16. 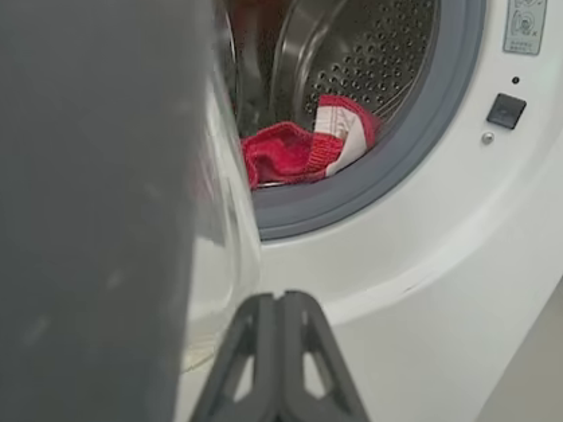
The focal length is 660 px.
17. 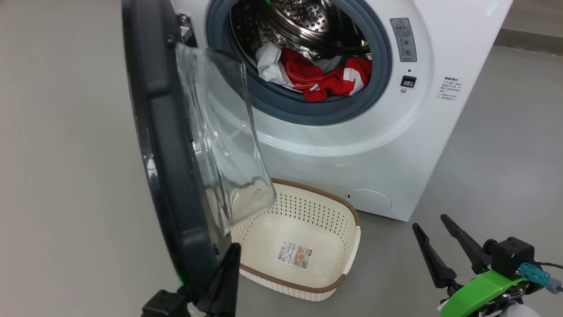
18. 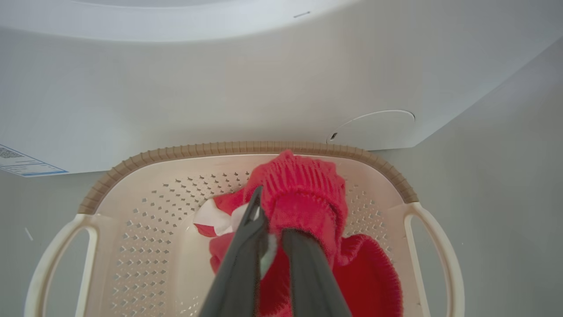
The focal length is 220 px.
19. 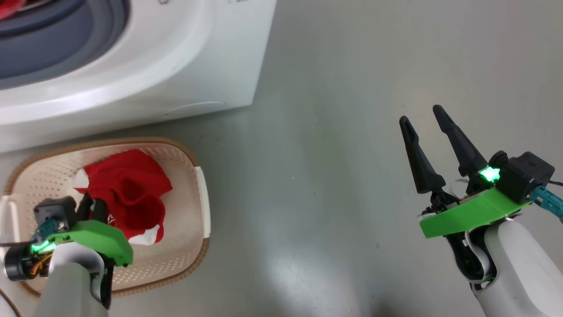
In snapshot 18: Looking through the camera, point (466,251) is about 35.6 cm away.
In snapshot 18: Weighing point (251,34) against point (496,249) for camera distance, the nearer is point (251,34).
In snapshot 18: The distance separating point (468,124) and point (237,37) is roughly 51.8 cm.
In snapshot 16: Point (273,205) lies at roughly 51.4 cm from the camera.
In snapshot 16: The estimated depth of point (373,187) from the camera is 49.4 cm.
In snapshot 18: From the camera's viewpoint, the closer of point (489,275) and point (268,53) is point (268,53).
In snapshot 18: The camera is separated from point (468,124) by 44.5 cm.
